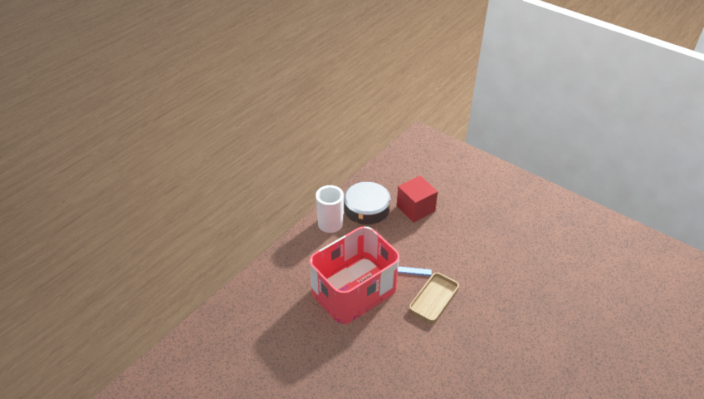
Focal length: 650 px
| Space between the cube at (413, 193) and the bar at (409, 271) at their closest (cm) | 11.1 centimeters |
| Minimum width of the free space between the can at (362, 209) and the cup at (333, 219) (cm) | 1.0 centimeters |
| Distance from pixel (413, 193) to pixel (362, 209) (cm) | 9.7 centimeters |
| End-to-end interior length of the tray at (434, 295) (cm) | 8.7 centimeters |
